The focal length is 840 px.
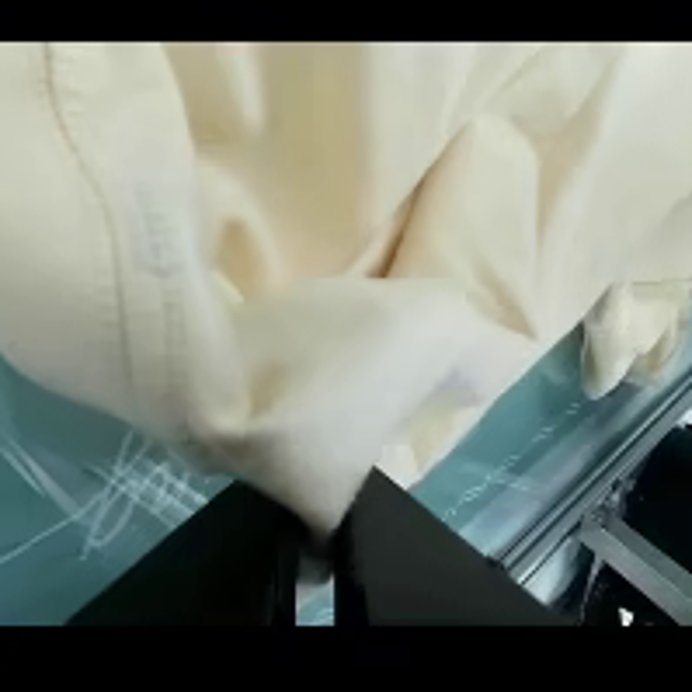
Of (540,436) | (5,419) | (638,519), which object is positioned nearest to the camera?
(5,419)

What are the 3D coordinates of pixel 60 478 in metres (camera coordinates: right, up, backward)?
(-0.070, -0.032, -0.203)

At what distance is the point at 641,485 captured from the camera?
566 millimetres

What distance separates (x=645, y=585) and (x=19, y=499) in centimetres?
42.2

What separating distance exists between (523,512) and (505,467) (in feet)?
0.17

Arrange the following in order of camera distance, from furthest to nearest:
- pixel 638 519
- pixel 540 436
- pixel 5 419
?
pixel 638 519, pixel 540 436, pixel 5 419

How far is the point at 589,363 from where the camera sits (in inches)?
17.20

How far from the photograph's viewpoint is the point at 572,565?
54.6 centimetres

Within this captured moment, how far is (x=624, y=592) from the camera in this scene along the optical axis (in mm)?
556

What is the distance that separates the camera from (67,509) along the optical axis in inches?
8.23

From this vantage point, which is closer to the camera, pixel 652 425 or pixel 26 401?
pixel 26 401

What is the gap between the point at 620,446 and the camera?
53.5cm

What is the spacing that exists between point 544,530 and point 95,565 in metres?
0.32

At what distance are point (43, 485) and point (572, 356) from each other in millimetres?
298

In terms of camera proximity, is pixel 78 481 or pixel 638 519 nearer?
pixel 78 481

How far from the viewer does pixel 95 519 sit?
0.22 meters

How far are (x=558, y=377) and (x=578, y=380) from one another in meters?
0.03

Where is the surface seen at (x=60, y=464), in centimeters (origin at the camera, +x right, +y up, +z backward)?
(-6.9, -2.9, -20.1)

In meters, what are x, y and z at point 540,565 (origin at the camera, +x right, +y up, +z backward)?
(0.112, -0.126, -0.483)

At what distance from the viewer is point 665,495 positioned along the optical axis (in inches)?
22.01

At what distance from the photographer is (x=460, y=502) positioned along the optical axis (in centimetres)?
38.8

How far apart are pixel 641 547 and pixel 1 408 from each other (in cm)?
44.3

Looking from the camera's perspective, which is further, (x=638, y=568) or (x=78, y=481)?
(x=638, y=568)
